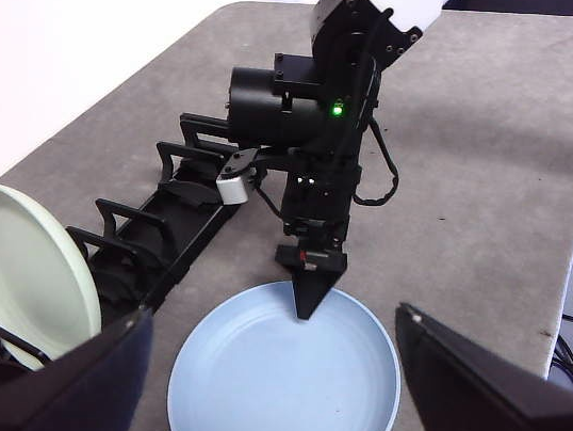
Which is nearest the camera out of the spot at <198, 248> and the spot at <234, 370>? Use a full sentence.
Comparing how far the spot at <198, 248> and the spot at <234, 370> are from the camera, the nearer is the spot at <234, 370>.

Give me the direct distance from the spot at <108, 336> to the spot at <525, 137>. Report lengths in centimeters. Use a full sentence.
The spot at <525, 137> lies at a distance from the spot at <108, 336> of about 62.1 cm.

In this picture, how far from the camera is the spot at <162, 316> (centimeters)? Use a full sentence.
The depth of the spot at <162, 316> is 51.5 cm.

